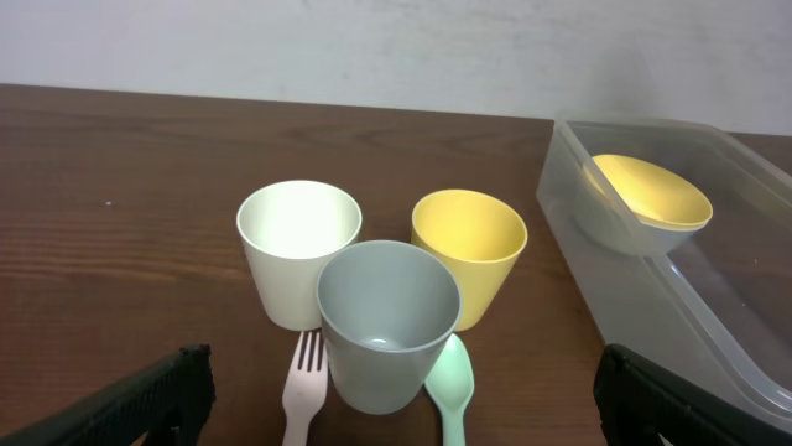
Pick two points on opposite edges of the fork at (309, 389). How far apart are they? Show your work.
Actual span ~ 2.5 cm
Edge pixels: (286, 385), (326, 393)
Span in pixels = sqrt((326 - 286)**2 + (393 - 385)**2) = 41 px
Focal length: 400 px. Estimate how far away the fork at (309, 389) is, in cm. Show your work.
Depth = focal length * actual span / span in pixels = 400 * 2.5 / 41 = 24.4 cm
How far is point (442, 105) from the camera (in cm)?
60.7
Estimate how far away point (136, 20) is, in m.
0.496
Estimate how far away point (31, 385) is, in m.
0.231
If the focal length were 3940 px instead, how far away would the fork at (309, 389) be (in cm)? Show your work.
Depth = focal length * actual span / span in pixels = 3940 * 2.5 / 41 = 240.2 cm
